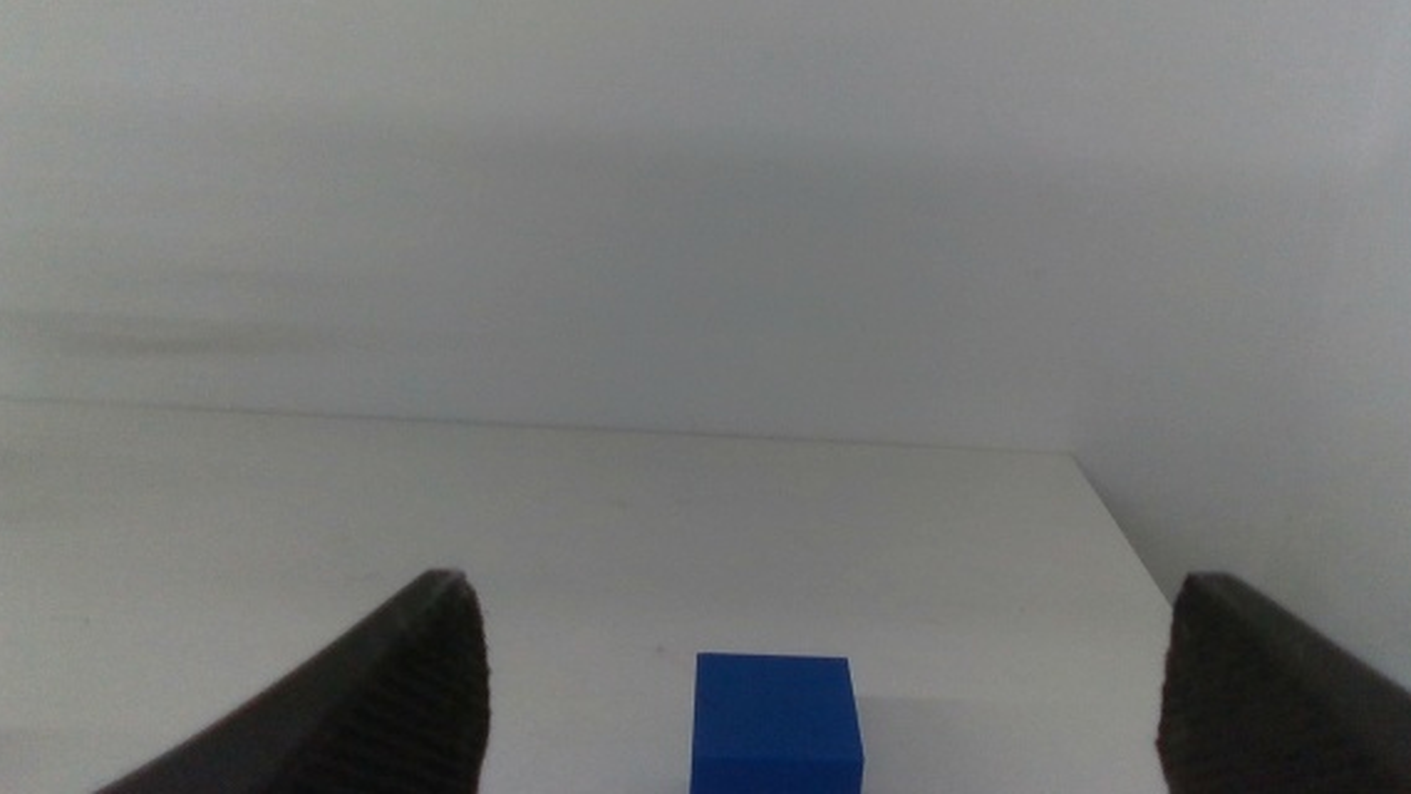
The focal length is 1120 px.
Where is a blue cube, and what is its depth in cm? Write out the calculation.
Location: (774, 723)
Endpoints: (693, 723), (859, 723)
Size in the image = 859 - 693 = 166 px
Physical size ≈ 5.0 cm
Depth = focal length × physical size / size in the image = 1120 × 5.0 / 166 = 33.7 cm
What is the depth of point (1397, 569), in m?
0.591
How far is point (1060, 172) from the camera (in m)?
0.633
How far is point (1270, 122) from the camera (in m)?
0.628
